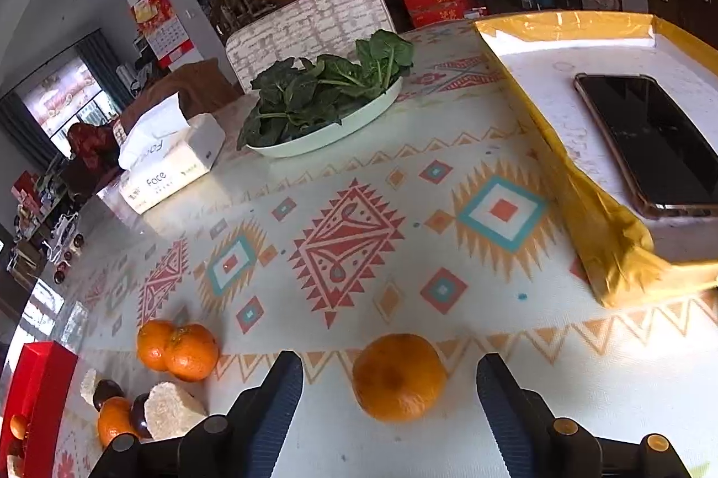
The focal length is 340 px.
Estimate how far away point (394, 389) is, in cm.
10.5
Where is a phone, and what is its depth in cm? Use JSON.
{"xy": [661, 148], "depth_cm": 13.9}
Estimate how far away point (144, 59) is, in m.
1.85
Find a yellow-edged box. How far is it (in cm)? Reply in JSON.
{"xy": [609, 225], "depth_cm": 9.9}
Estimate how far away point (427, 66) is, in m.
0.32
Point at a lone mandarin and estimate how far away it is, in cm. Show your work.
Position in the image: (399, 377)
Edge pixels: (356, 399), (439, 357)
Apparent span = √((439 − 356)² + (399 − 357)²) = 93 px
Real span ≈ 3.1 cm
Distance = focal length × real span ÷ apparent span = 340 × 3.1 ÷ 93 = 11.3 cm
